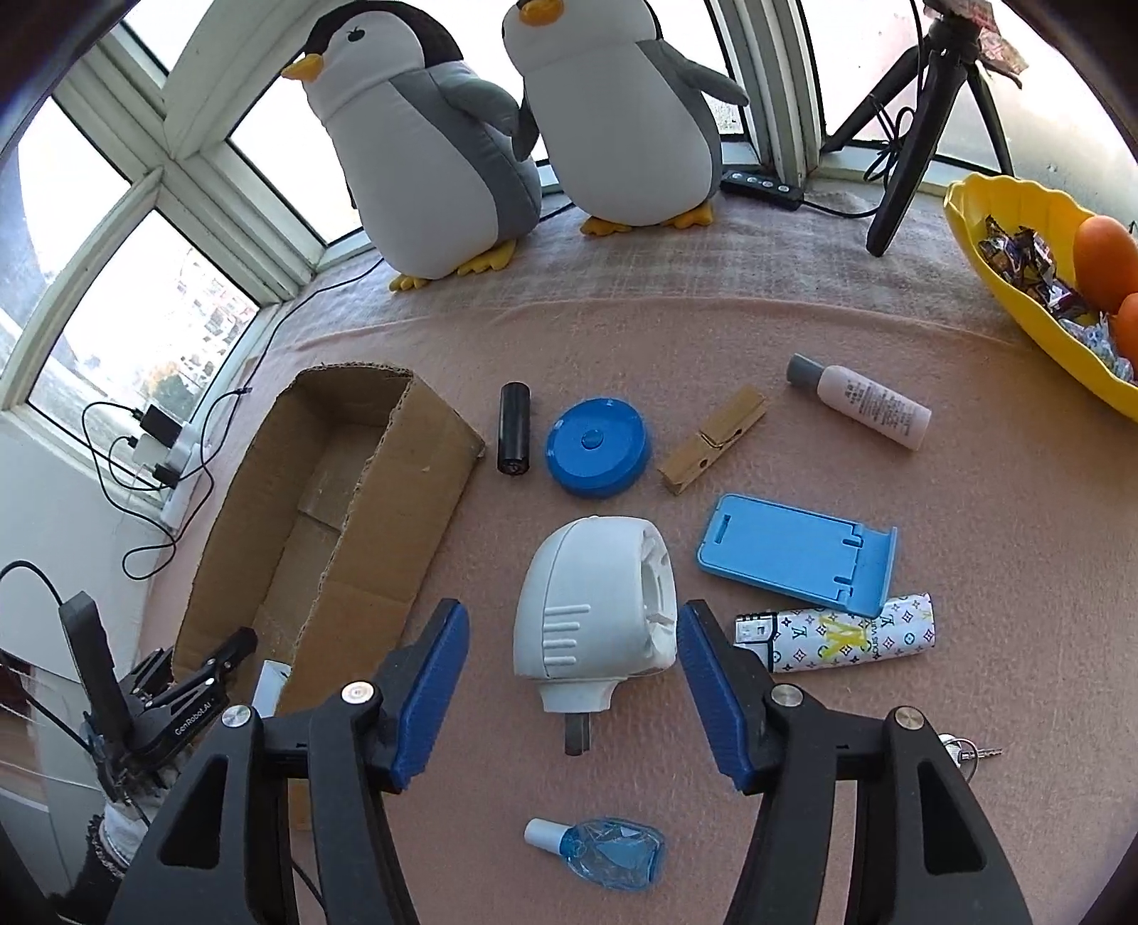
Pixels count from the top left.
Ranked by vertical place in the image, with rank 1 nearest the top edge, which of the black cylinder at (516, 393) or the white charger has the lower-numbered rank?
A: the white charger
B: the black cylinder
B: the black cylinder
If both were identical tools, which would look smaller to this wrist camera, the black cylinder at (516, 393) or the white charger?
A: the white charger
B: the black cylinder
B: the black cylinder
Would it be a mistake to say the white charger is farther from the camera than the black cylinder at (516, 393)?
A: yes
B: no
A: yes
